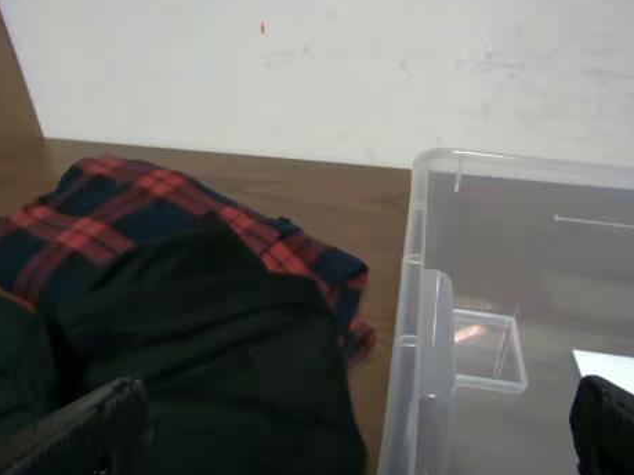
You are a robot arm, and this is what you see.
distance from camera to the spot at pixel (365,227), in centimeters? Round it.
48 centimeters
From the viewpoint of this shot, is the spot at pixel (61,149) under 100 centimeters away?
Yes
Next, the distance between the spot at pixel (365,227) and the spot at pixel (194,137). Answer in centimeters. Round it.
31 centimeters
